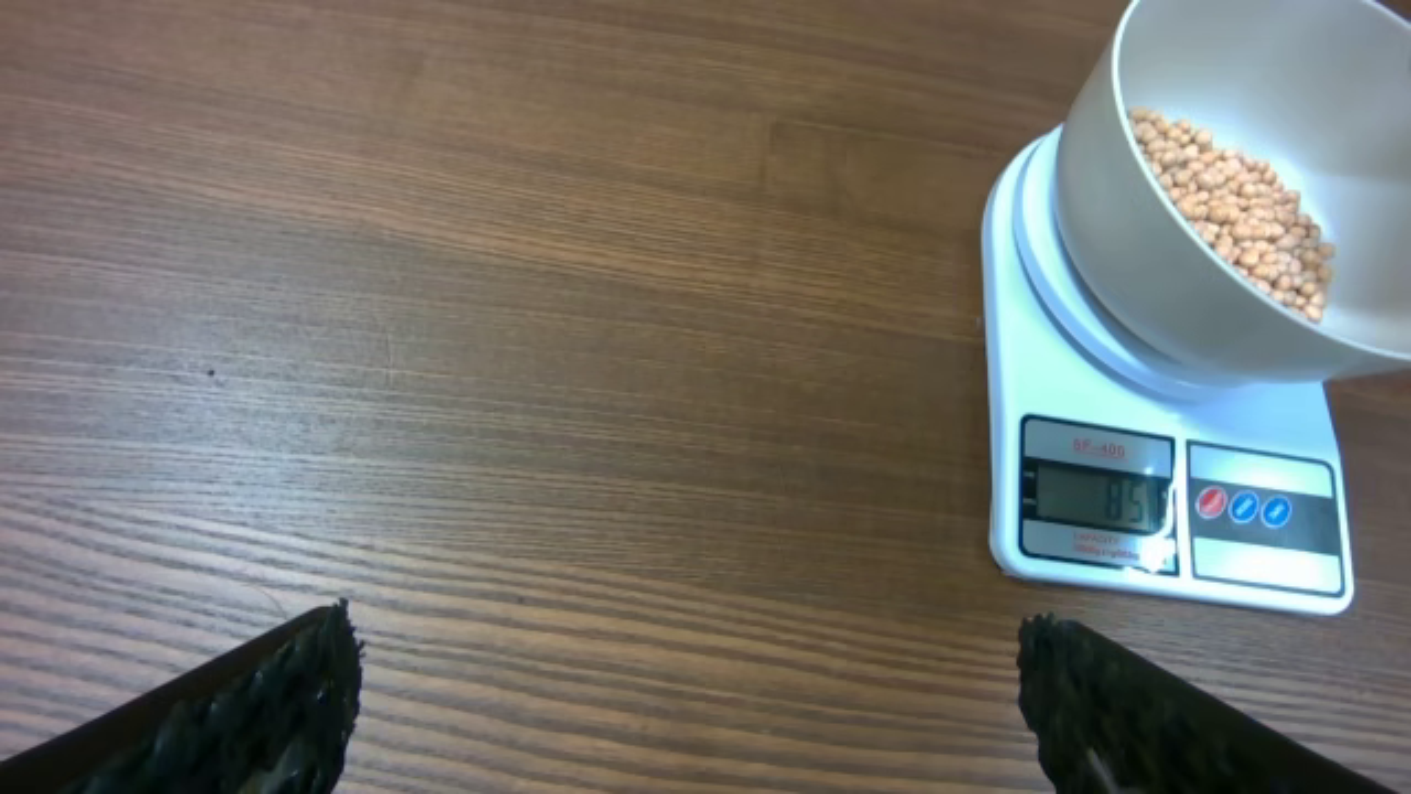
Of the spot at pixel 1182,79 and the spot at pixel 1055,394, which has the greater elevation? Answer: The spot at pixel 1182,79
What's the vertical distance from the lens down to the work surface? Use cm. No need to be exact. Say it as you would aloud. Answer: Twenty-six centimetres
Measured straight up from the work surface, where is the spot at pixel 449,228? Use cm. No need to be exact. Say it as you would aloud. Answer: Zero centimetres
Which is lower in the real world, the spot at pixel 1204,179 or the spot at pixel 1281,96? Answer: The spot at pixel 1204,179
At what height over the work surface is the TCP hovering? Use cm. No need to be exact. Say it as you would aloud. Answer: Sixteen centimetres
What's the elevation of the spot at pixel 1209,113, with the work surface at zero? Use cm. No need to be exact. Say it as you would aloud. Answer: Five centimetres
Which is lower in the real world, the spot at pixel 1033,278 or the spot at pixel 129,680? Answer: The spot at pixel 129,680
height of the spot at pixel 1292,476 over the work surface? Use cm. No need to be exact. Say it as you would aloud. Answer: Two centimetres
